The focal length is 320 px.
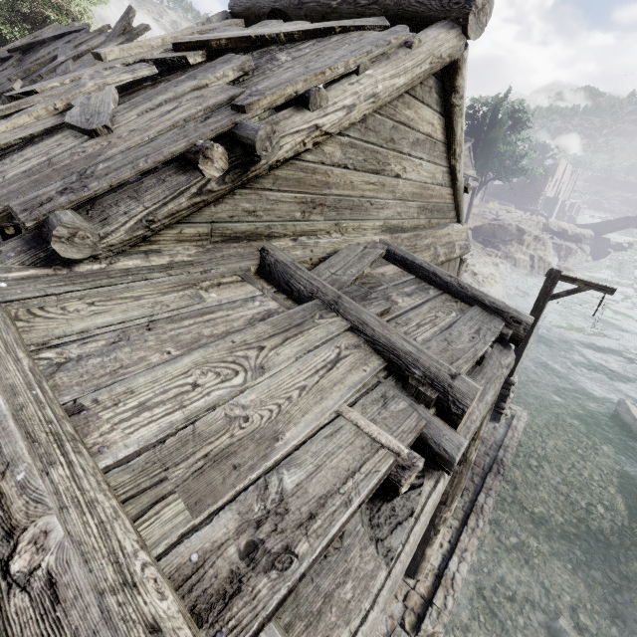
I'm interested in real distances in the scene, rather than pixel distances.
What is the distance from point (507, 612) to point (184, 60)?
36.4 ft

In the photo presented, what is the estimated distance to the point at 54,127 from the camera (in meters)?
2.87

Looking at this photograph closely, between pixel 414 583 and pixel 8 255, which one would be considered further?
pixel 414 583

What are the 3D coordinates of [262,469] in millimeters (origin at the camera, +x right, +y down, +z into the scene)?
(-266, 712, 1504)

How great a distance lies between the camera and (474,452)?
4.69 meters

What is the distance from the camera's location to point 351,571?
1.50 metres

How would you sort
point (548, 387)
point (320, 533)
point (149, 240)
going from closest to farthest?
point (320, 533), point (149, 240), point (548, 387)

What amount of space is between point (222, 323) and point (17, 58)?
39.6 ft

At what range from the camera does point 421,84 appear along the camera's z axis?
3.86 metres

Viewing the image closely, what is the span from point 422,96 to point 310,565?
4844 millimetres

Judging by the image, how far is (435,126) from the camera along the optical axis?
4598 mm

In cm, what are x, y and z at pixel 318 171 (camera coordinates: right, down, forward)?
(-1, -153, 333)

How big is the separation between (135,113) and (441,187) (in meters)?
5.00

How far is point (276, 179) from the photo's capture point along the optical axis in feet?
9.78

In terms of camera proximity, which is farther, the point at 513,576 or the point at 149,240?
the point at 513,576

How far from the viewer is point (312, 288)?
2.83 meters

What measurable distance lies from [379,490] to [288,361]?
969 millimetres

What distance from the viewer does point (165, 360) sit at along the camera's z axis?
188 centimetres

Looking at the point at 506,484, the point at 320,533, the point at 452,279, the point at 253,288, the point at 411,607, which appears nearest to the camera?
the point at 320,533

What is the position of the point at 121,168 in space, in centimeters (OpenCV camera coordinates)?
(-131, -99, 212)

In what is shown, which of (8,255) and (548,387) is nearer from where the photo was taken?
(8,255)

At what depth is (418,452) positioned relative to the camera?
2.17 m

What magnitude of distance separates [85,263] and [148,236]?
1.46ft
